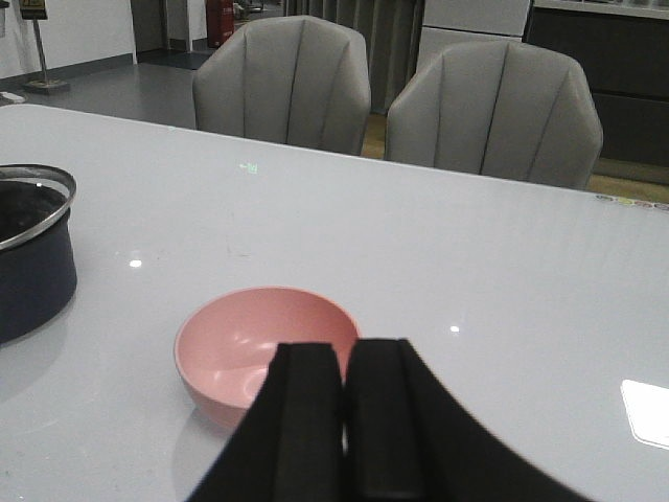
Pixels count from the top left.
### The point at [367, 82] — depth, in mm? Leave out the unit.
1281

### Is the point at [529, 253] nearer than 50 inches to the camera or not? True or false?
true

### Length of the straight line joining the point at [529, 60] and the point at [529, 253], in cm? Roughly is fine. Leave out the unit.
76

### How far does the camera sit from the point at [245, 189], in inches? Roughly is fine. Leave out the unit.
29

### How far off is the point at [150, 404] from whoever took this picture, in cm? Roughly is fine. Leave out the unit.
39

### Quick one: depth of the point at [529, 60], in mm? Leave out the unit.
1216

